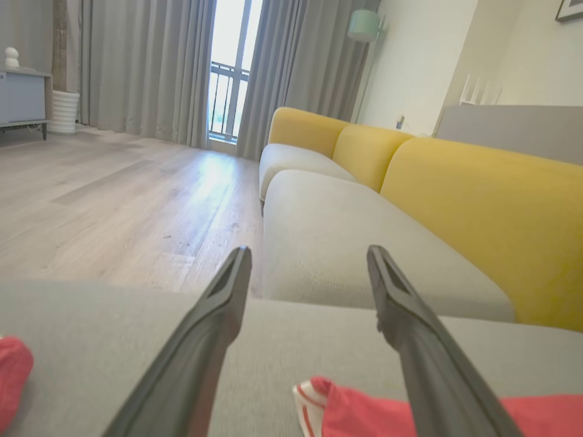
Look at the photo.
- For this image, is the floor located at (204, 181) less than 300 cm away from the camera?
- yep
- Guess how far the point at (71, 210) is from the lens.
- 135 cm or so.
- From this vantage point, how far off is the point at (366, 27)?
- Estimated at 281 cm.
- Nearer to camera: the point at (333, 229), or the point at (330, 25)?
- The point at (333, 229) is nearer the lens.
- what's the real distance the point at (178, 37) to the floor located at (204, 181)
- Close to 191 cm.
